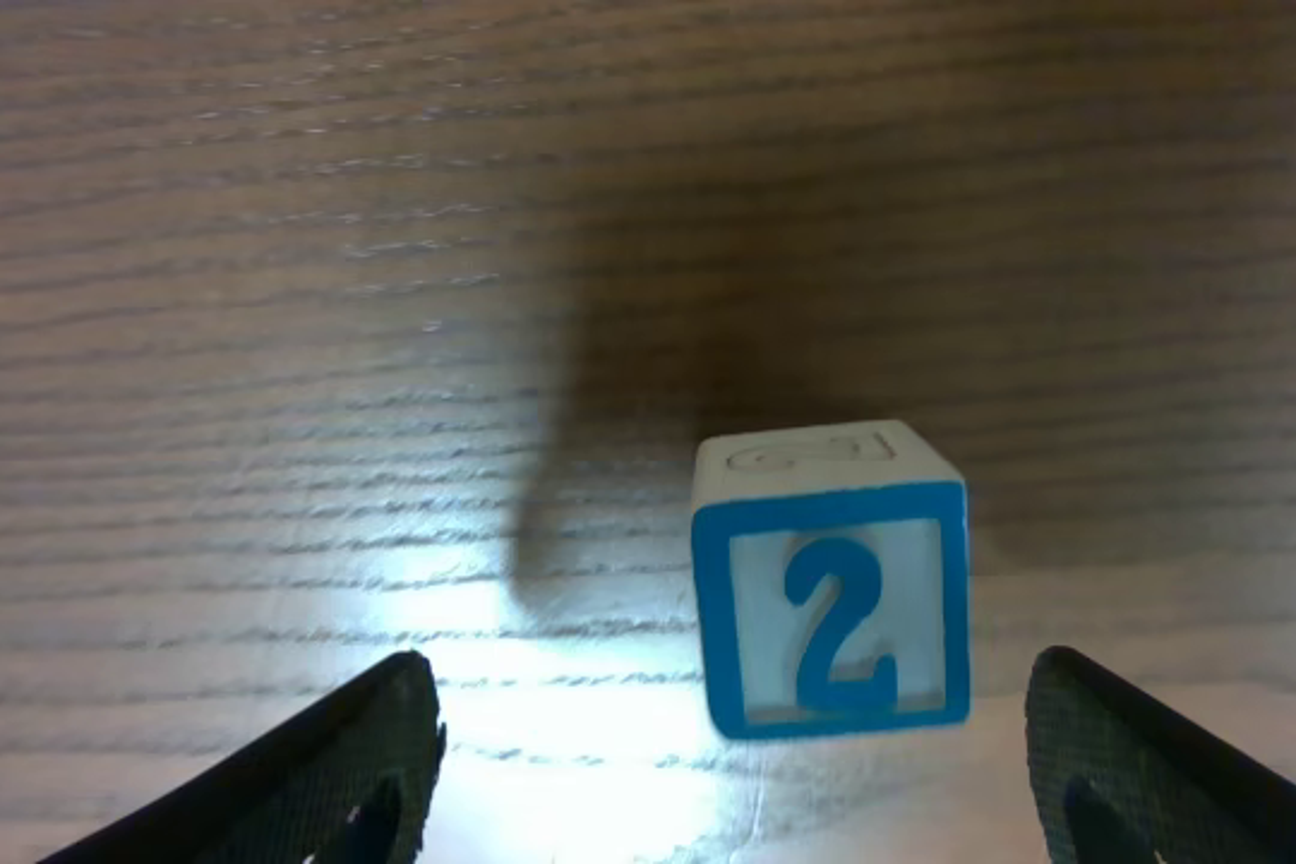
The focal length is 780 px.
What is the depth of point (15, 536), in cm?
11.4
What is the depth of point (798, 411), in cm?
11.0
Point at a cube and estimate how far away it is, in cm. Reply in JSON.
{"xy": [829, 502], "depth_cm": 8.0}
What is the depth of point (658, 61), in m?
0.100
